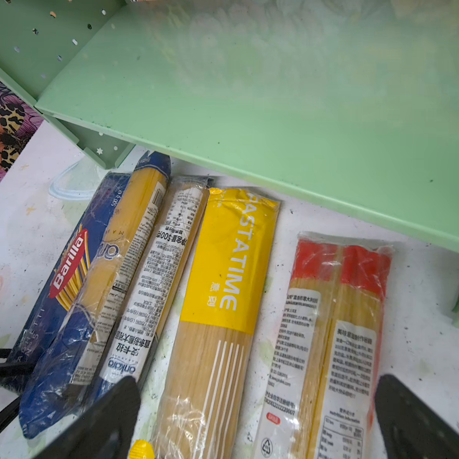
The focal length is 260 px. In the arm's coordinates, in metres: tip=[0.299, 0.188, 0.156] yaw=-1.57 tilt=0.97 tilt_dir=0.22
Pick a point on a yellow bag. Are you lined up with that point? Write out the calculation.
Yellow bag: pixel (230, 278)
Spot straight below the gripper: (302, 385)
Error right in the picture ≈ -0.062 m
Error up in the picture ≈ 0.086 m
Picture right, in the arm's axes = (cos(yaw), sin(yaw)) = (cos(-1.57), sin(-1.57)) = (0.001, -1.000)
Picture up, in the arm's axes = (-sin(yaw), cos(yaw)) = (1.000, 0.001)
Move = error right × picture right + error up × picture up = -0.062 × (0.001, -1.000) + 0.086 × (1.000, 0.001) = (0.086, 0.062) m
Goal = tip + move = (0.299, 0.188) + (0.086, 0.062) = (0.385, 0.250) m
Distance to move = √(0.086² + 0.062²) = 0.106 m
Lined up (within 0.02 m)? 0.106 ≥ 0.02, so no
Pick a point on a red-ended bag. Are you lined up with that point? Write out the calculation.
Red-ended bag: pixel (334, 317)
Spot straight below the gripper: (302, 385)
Error right in the picture ≈ 0.030 m
Error up in the picture ≈ 0.045 m
Picture right, in the arm's axes = (cos(yaw), sin(yaw)) = (cos(-1.57), sin(-1.57)) = (0.001, -1.000)
Picture up, in the arm's axes = (-sin(yaw), cos(yaw)) = (1.000, 0.001)
Move = error right × picture right + error up × picture up = 0.030 × (0.001, -1.000) + 0.045 × (1.000, 0.001) = (0.045, -0.030) m
Goal = tip + move = (0.299, 0.188) + (0.045, -0.030) = (0.344, 0.158) m
Distance to move = √(0.045² + (-0.030)²) = 0.054 m
Lined up (within 0.02 m)? 0.054 ≥ 0.02, so no
